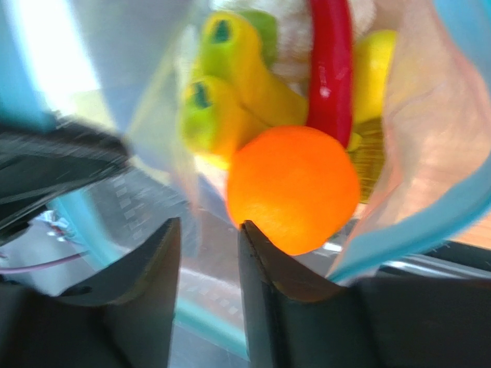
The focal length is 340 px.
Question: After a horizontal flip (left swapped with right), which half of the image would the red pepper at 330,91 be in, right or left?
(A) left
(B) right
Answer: (A)

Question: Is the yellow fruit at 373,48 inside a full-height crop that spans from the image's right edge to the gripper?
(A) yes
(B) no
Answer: (A)

